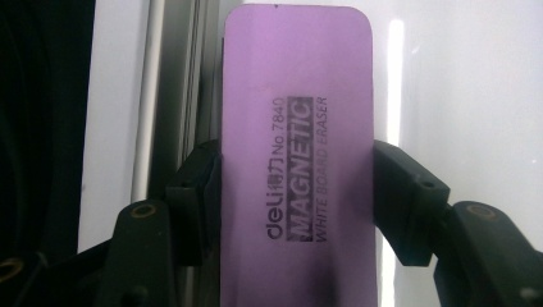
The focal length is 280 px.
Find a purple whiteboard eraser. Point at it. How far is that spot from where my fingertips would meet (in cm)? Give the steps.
Where the fingertips would meet: at (293, 169), depth ~ 11.2 cm
Purple whiteboard eraser: at (299, 233), depth ~ 8.4 cm
Forward = object depth - fingertip depth = 8.4 - 11.2 = -2.8 cm
Right of the fingertips ~ 0.0 cm
Down from the fingertips ~ 1.8 cm
Total distance = sqrt(forward**2 + right**2 + down**2) = sqrt((-2.8)**2 + 0.0**2 + 1.8**2) = 3.3 cm
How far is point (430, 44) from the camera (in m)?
0.13
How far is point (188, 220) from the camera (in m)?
0.07
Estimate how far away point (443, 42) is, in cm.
12.7
